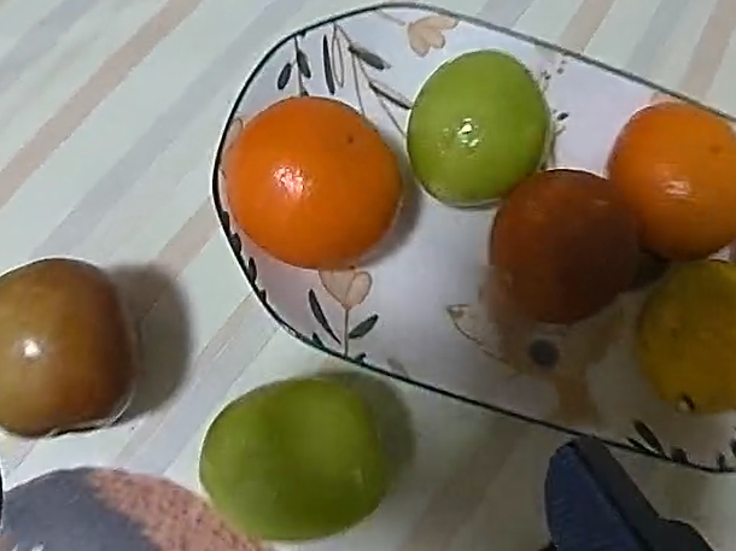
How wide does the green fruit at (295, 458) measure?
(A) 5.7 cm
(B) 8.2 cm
(A)
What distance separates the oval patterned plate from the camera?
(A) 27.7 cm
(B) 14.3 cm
(A)
